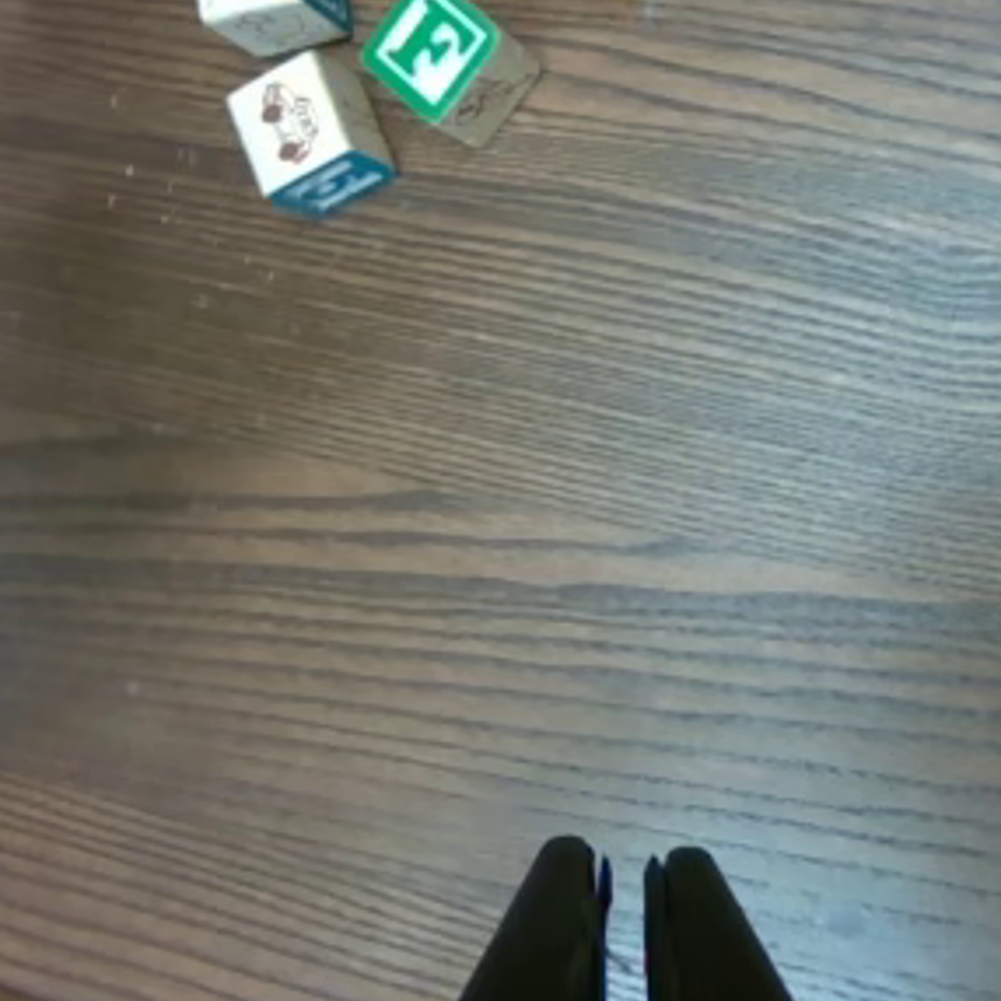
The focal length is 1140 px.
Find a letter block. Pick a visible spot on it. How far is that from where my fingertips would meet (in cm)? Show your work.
Where the fingertips would meet: at (652, 905), depth ≈ 9.5 cm
Letter block: at (425, 47), depth ≈ 29.5 cm
Ahead = object depth - fingertip depth = 29.5 - 9.5 = 20.0 cm
Right of the fingertips ≈ -5.9 cm
Down from the fingertips ≈ -15.0 cm
Distance = √(ahead² + right² + down²) = √(20.0² + (-5.9)² + (-15.0)²) = 25.7 cm
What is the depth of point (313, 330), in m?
0.340
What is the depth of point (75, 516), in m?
0.363
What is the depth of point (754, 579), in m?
0.311
